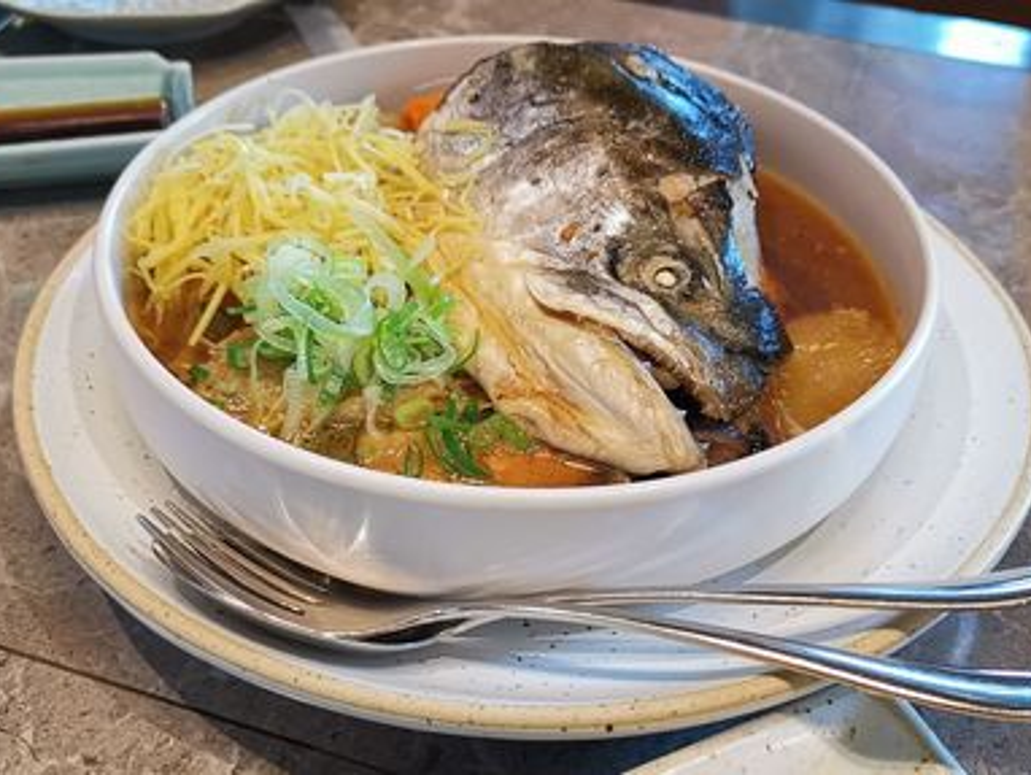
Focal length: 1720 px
The scene depth at the white plate at x=565, y=671 is 38.2 centimeters.
The fork at x=430, y=625 lies at roughly 38.3 centimeters from the camera.
The spot at pixel x=392, y=325 and the spot at pixel x=363, y=85 differ in depth, and the closer of them is the spot at pixel x=392, y=325.
The estimated depth of the spot at pixel x=945, y=519 from the camera is 42.1 centimeters.
The fork at x=430, y=625 lies at a distance from the white plate at x=565, y=671 of about 3.2 centimeters.
The estimated depth of the spot at pixel x=846, y=349 from the camera is 47.0 centimeters.
The segment joining the spot at pixel x=846, y=349 and the spot at pixel x=945, y=519 has a length of 6.7 centimeters.
